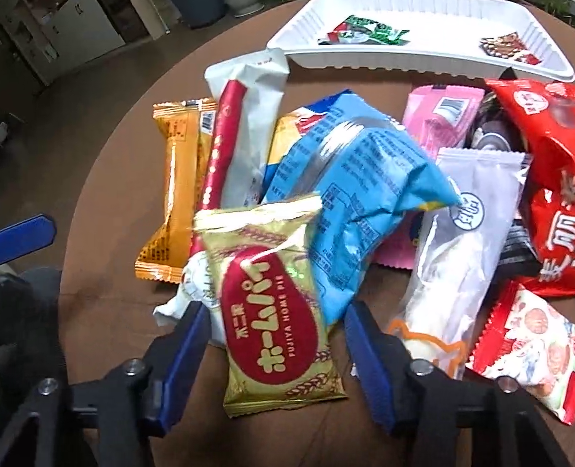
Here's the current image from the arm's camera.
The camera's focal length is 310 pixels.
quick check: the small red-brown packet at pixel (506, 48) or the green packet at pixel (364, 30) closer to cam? The small red-brown packet.
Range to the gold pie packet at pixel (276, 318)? 10.5cm.
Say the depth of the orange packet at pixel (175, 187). 16.1cm.
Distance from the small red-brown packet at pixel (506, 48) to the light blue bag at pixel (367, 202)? 23.4cm.
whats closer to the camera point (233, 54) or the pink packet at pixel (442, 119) The pink packet at pixel (442, 119).
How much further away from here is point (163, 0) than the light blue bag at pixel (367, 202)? 170.9cm.
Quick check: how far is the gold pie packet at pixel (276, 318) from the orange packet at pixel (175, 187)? 9.8cm.
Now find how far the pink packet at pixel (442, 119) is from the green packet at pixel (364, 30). 17.7cm.
